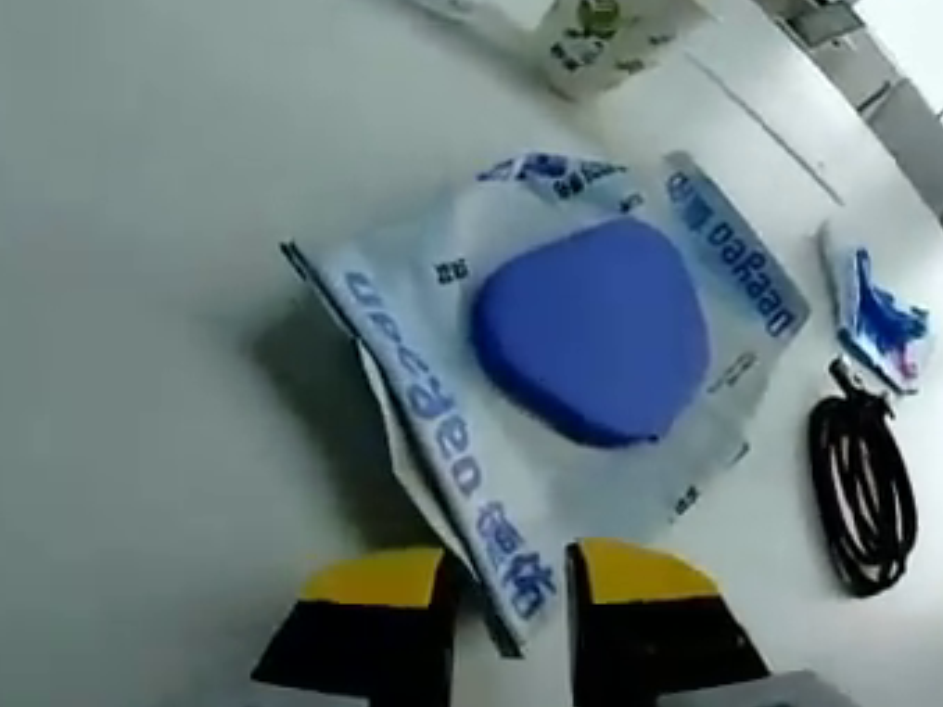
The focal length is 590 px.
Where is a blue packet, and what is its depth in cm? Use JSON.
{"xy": [566, 340], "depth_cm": 17.4}
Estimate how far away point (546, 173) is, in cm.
22.0
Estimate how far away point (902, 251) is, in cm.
61.8
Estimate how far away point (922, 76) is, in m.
2.830
